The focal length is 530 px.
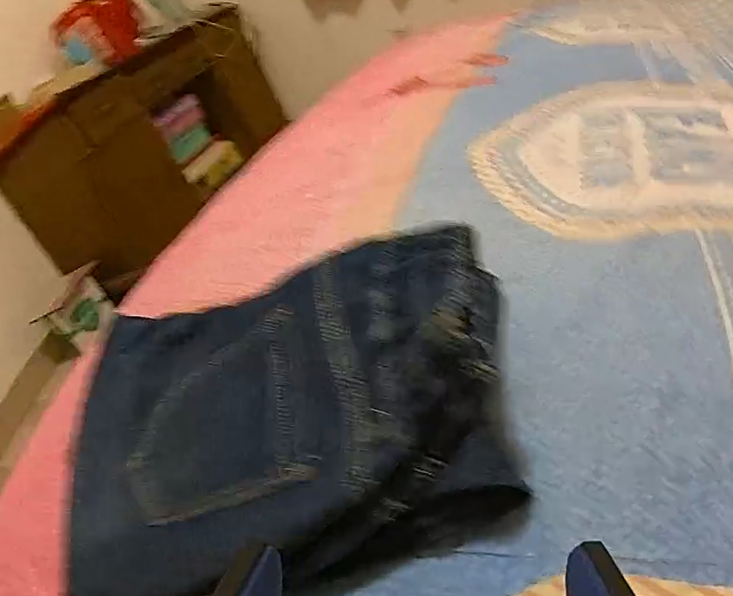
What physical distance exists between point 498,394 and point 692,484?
4.79 inches

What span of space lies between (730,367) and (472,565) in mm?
183

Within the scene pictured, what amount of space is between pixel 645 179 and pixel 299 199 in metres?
0.36

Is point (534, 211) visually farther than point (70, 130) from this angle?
No

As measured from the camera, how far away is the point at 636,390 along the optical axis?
10.22 inches

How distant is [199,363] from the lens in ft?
1.18

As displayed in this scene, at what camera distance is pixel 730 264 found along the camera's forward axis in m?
0.31

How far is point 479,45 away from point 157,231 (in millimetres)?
1277

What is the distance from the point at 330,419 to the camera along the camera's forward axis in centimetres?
26.9

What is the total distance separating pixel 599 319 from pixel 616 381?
0.179 ft

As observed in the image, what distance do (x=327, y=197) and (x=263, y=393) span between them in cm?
30.0

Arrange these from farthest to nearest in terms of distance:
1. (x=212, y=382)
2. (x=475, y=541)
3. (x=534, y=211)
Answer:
(x=534, y=211)
(x=212, y=382)
(x=475, y=541)

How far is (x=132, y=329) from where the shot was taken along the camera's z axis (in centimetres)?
45.0

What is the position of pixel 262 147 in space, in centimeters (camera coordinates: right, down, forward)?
(-48.4, -70.9, 235.9)

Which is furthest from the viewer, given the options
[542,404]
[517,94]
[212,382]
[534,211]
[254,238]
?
[517,94]

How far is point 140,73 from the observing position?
5.632ft

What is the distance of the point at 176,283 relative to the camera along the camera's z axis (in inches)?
21.59

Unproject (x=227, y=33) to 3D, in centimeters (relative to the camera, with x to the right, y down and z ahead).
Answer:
(-64.0, -121.9, 213.3)

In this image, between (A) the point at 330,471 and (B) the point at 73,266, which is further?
(B) the point at 73,266

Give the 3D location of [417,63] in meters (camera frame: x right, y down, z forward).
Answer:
(0.085, -0.454, 0.940)

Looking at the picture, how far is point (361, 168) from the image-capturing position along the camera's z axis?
1.934 feet

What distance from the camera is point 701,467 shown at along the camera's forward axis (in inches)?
8.22

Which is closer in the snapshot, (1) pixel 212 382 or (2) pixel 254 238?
(1) pixel 212 382
